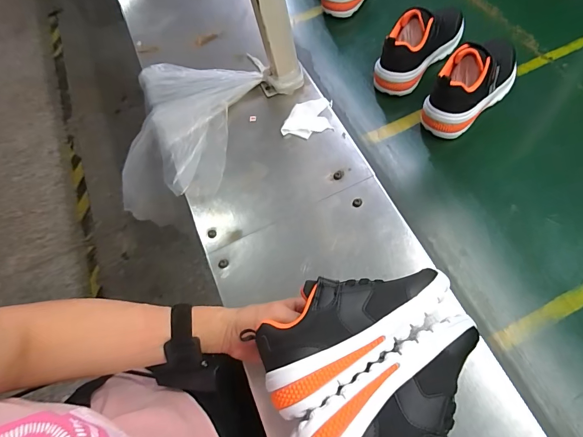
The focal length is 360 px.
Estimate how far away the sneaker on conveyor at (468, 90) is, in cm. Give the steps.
Edges: (510, 43), (424, 129)
Real size: about 19.3 cm
Size in the image = sqrt((510 - 424)^2 + (129 - 43)^2) = 122 px
Distance = focal length * real size / size in the image = 360 * 19.3 / 122 = 57.0 cm
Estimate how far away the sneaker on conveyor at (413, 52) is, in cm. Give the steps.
Edges: (457, 10), (377, 91)
Real size: about 19.9 cm
Size in the image = sqrt((457 - 377)^2 + (91 - 10)^2) = 114 px
Distance = focal length * real size / size in the image = 360 * 19.9 / 114 = 62.8 cm
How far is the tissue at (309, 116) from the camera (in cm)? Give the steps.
Edges: (283, 123), (331, 108)
Real size: about 8.3 cm
Size in the image = sqrt((331 - 283)^2 + (123 - 108)^2) = 50 px
Distance = focal length * real size / size in the image = 360 * 8.3 / 50 = 59.8 cm
